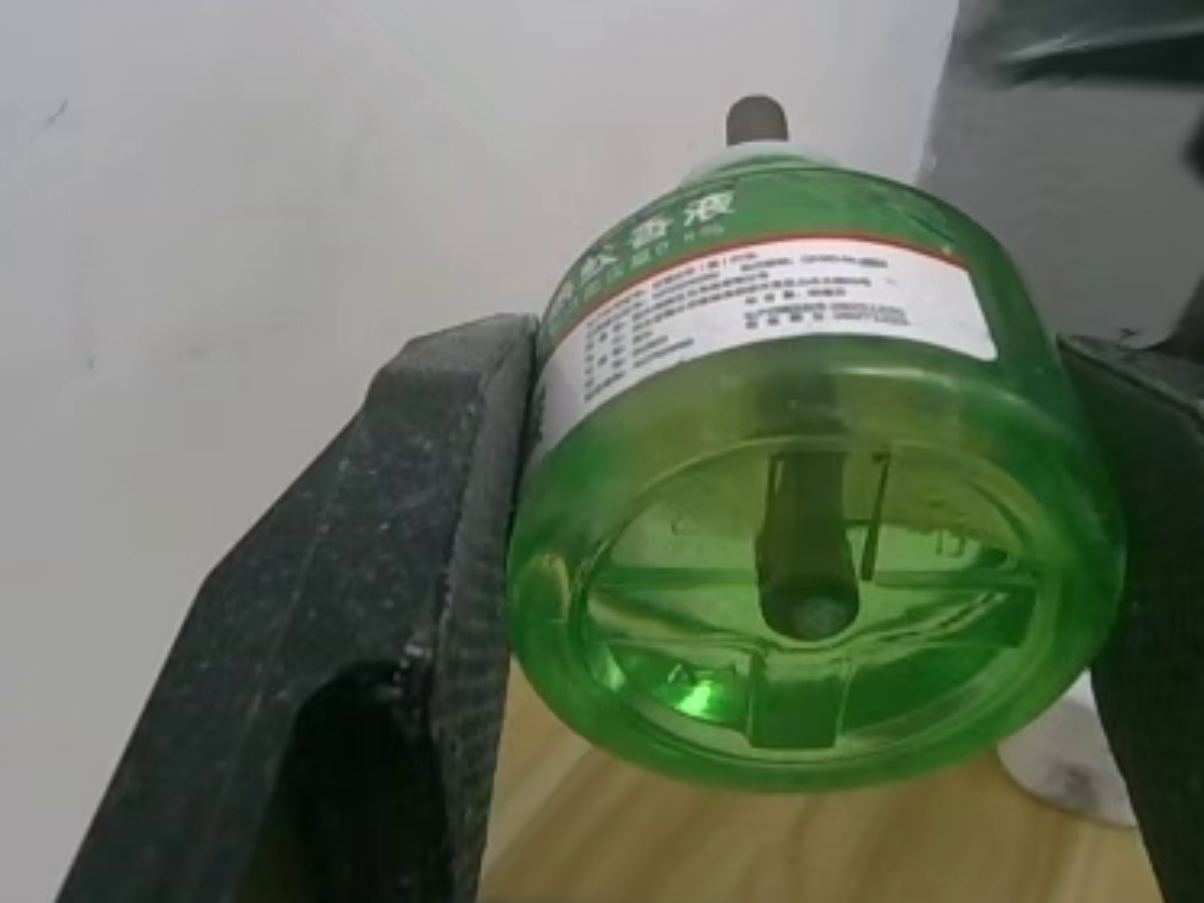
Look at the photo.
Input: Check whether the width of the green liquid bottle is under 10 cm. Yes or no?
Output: yes
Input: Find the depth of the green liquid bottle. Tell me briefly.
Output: 8.3 cm.
